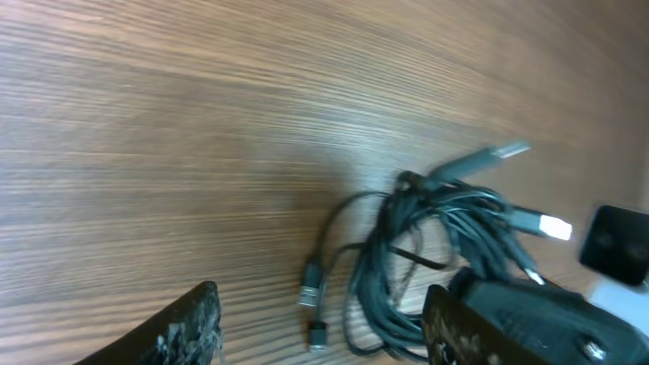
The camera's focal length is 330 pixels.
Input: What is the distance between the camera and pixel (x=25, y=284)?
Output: 155 millimeters or so.
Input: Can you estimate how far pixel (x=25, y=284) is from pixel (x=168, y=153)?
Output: Around 89 millimeters.
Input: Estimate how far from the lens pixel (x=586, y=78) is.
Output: It's roughly 446 millimeters from the lens.
